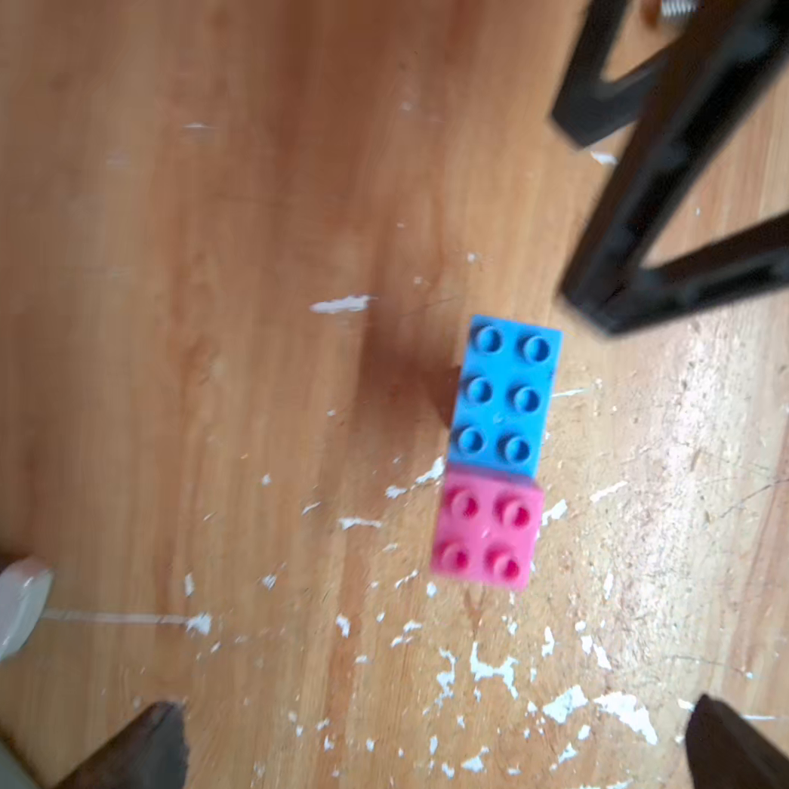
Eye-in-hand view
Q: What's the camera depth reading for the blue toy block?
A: 168 mm.
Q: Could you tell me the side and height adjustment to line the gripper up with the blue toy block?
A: Right 26 mm and up 30 mm.
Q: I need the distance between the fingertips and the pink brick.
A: 71 mm.
